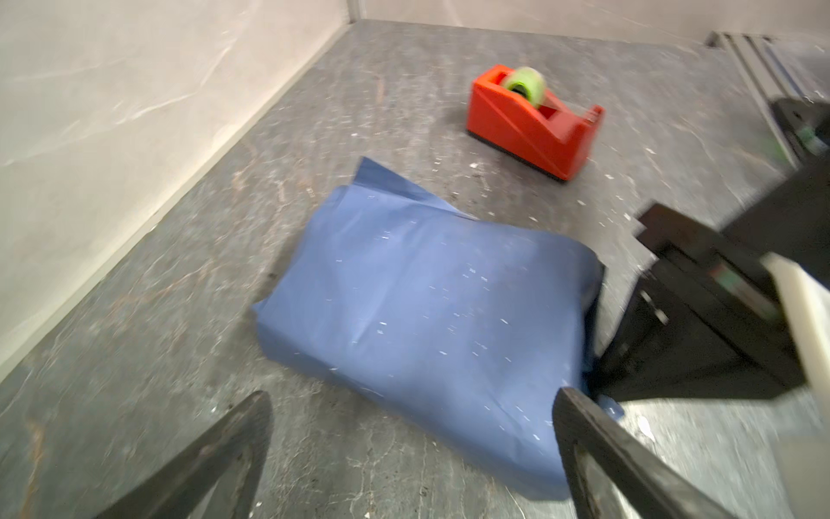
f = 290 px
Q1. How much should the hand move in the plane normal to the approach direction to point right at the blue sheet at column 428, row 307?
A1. 0.9 centimeters to the right, then 2.6 centimeters down

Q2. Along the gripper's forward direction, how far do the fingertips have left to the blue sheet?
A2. About 8.7 centimeters

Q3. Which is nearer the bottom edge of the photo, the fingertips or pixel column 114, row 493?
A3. Pixel column 114, row 493

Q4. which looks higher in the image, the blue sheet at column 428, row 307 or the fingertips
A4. The blue sheet at column 428, row 307

